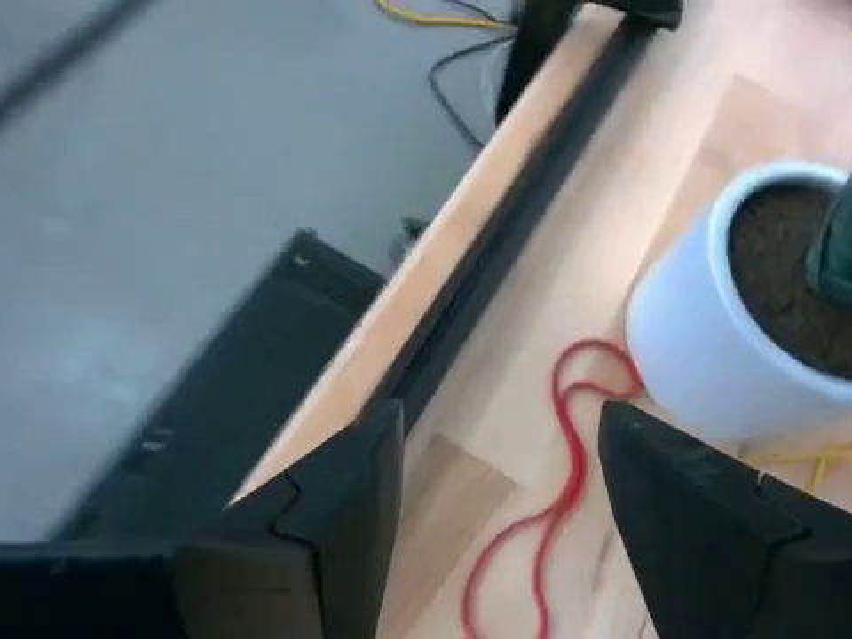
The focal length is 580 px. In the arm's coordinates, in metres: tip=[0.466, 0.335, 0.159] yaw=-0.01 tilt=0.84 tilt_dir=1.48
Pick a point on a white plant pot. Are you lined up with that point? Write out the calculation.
White plant pot: at (737, 391)
Where the gripper would land if lowered vertically: (451, 529)
Offset right in the image ≈ 0.104 m
Offset up in the image ≈ 0.044 m
Image right, in the arm's axes = (cos(yaw), sin(yaw)) = (cos(-0.01), sin(-0.01)) = (1.000, -0.010)
Image up, in the arm's axes = (-sin(yaw), cos(yaw)) = (0.010, 1.000)
Move = offset right * image right + offset up * image up = 0.104 * (1.000, -0.010) + 0.044 * (0.010, 1.000) = (0.104, 0.043) m
New position = tip + move = (0.466, 0.335) + (0.104, 0.043) = (0.570, 0.378) m
Length of the move = sqrt(0.104^2 + 0.043^2) = 0.113 m
Lined up (within 0.02 m)? 0.113 >= 0.02, so no
